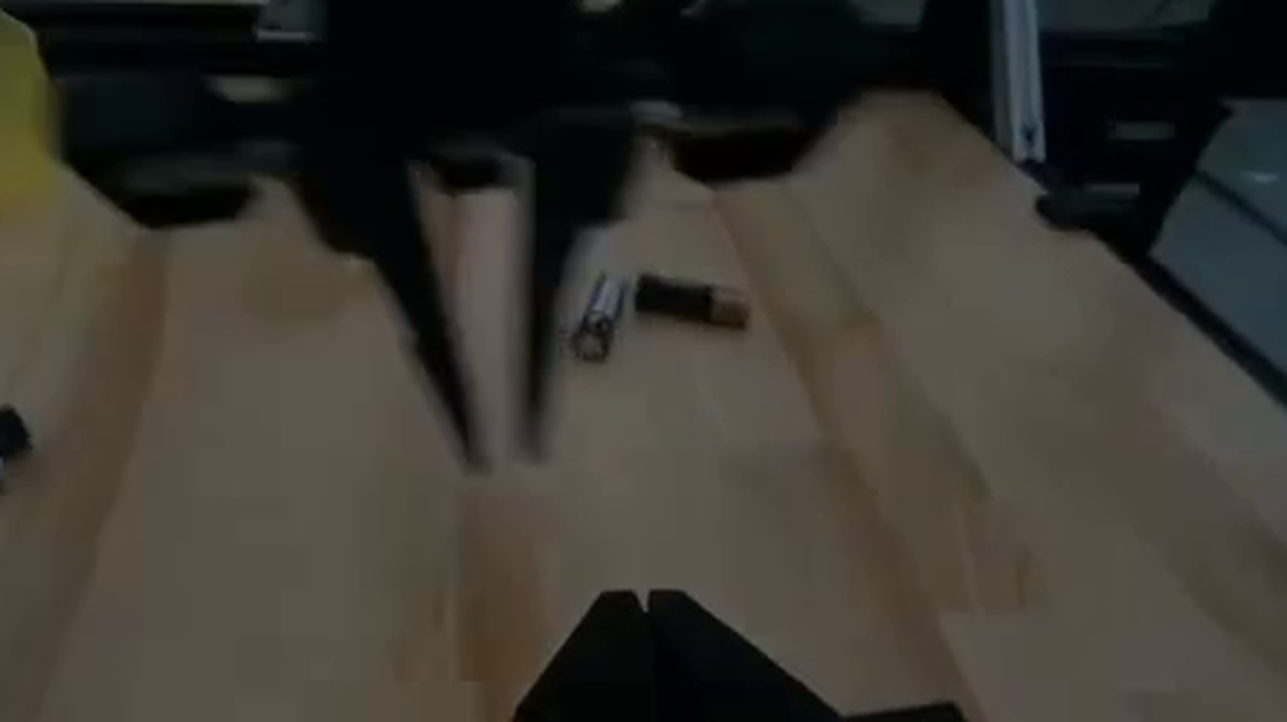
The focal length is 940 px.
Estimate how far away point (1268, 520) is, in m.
0.326
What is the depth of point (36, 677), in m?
0.249
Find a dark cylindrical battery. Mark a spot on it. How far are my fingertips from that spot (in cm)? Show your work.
Where the fingertips would meet: at (652, 633), depth ≈ 11.0 cm
Dark cylindrical battery: at (705, 303), depth ≈ 39.1 cm
Forward = object depth − fingertip depth = 39.1 − 11.0 = 28.1 cm
Right of the fingertips ≈ 4.8 cm
Down from the fingertips ≈ -8.8 cm
Total distance = √(forward² + right² + down²) = √(28.1² + 4.8² + (-8.8)²) = 29.8 cm
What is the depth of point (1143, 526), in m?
0.319
